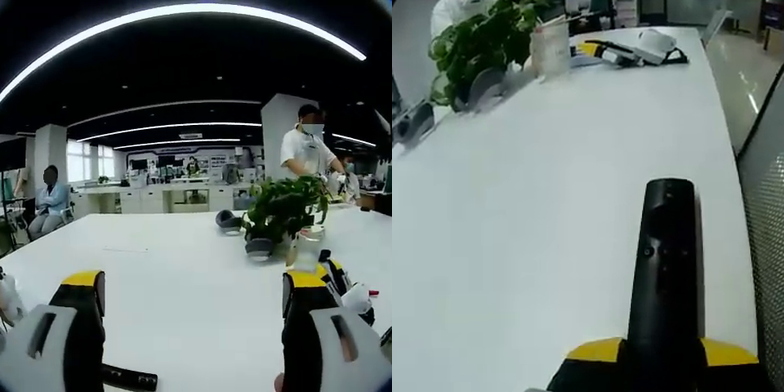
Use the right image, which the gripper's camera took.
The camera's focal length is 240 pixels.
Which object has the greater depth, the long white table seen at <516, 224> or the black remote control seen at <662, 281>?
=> The long white table
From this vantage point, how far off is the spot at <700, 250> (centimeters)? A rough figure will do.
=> 14 cm
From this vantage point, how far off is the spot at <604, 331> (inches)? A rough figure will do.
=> 5 in
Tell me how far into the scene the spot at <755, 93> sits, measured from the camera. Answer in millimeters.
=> 1713 mm
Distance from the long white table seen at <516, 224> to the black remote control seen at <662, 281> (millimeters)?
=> 141 mm
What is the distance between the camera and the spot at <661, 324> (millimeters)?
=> 97 mm
